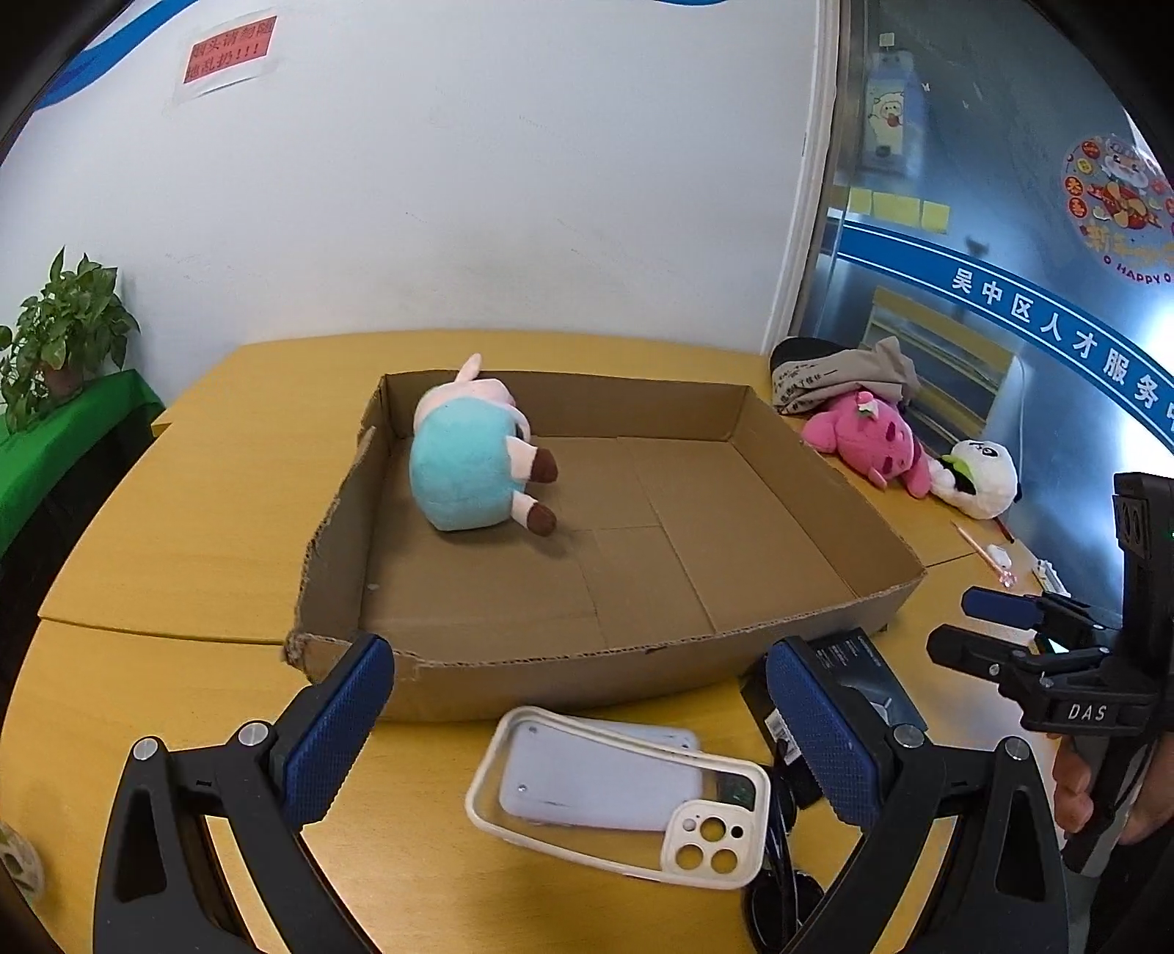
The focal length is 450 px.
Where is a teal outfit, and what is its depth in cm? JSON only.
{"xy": [470, 459], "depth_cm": 30.0}
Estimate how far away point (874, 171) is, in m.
0.708
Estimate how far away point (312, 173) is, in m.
0.588
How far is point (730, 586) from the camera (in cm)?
36.0
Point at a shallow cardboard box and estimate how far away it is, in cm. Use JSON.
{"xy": [808, 470], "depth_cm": 44.7}
